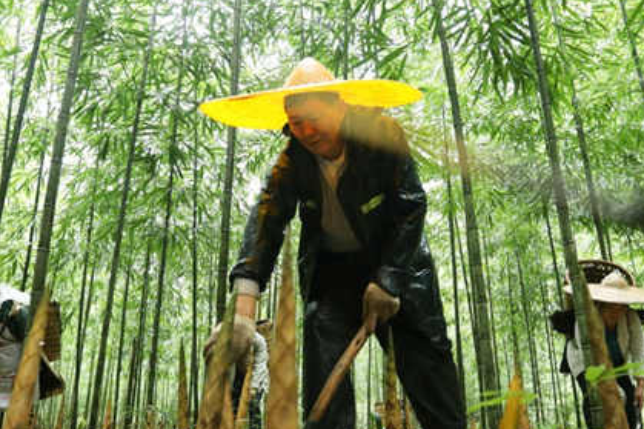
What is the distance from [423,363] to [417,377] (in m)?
0.07

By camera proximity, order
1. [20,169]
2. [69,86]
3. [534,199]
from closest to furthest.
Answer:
[69,86] → [534,199] → [20,169]

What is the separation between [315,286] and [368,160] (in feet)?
2.09

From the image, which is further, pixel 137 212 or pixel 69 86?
pixel 137 212

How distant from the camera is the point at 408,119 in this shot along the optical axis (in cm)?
510

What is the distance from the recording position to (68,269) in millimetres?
9219

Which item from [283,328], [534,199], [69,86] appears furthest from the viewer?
[534,199]

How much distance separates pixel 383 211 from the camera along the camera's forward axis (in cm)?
245

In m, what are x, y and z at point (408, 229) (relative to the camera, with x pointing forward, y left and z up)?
(2.27, -0.36, -0.07)

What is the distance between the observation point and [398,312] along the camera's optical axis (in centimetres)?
240

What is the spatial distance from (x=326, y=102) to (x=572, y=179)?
17.3 feet

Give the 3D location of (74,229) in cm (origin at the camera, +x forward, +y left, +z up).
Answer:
(788, 339, -23)

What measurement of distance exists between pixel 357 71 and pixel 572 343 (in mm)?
2724

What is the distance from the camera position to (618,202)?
21.1ft

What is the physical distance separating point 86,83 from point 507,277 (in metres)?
6.96

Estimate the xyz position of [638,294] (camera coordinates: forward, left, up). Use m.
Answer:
(3.91, -2.34, -0.59)

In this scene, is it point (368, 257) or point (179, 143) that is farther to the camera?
point (179, 143)

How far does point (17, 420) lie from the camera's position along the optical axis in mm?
1569

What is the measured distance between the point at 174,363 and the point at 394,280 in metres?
13.5

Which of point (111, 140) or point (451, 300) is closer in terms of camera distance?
point (111, 140)

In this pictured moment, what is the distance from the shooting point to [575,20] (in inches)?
154

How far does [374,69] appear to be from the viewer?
439 cm

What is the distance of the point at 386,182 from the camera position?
241 centimetres
